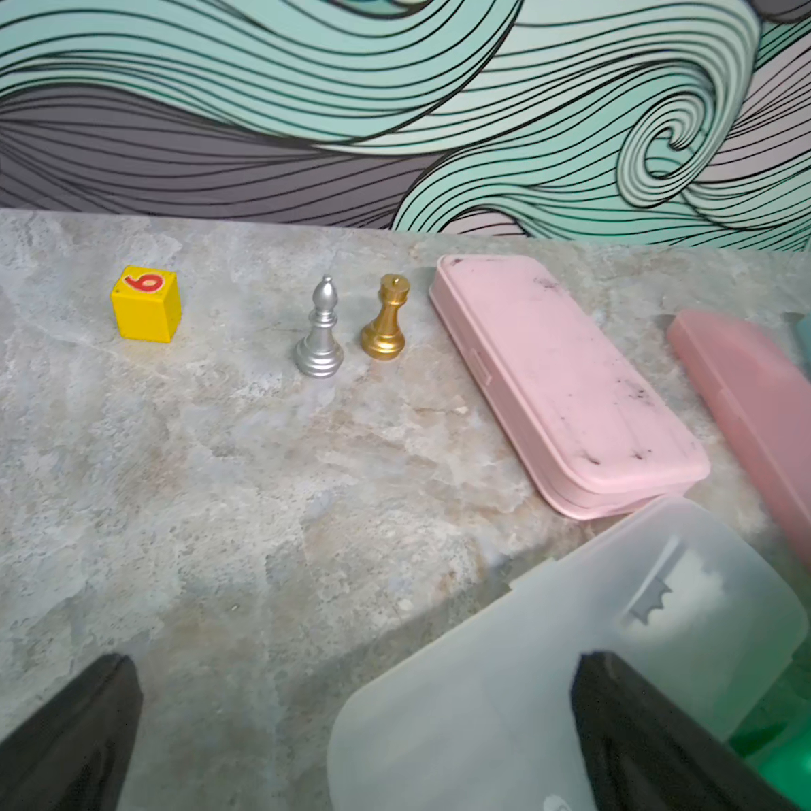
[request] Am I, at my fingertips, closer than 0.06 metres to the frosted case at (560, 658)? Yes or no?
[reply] no
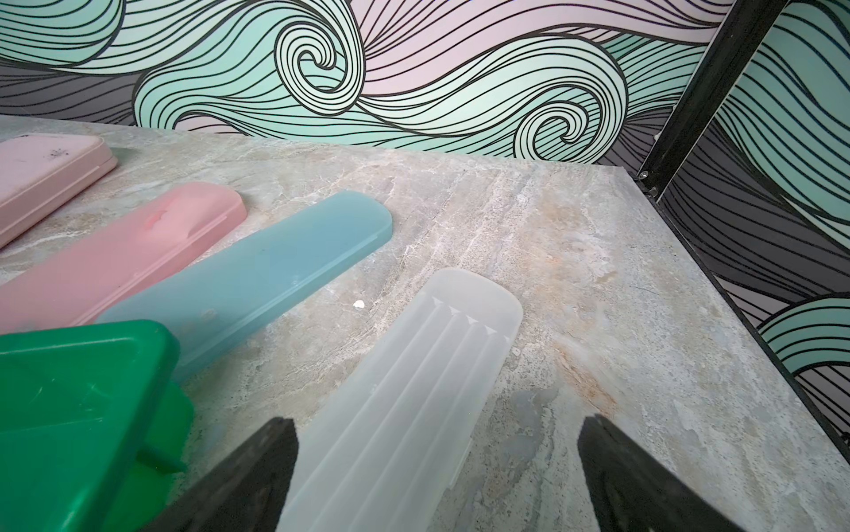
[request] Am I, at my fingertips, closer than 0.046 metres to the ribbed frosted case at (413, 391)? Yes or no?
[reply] no
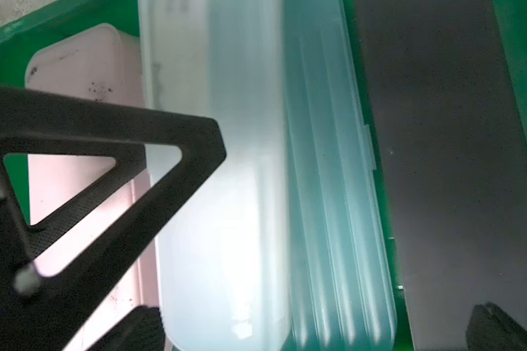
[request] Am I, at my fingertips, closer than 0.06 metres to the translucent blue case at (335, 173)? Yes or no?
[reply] no
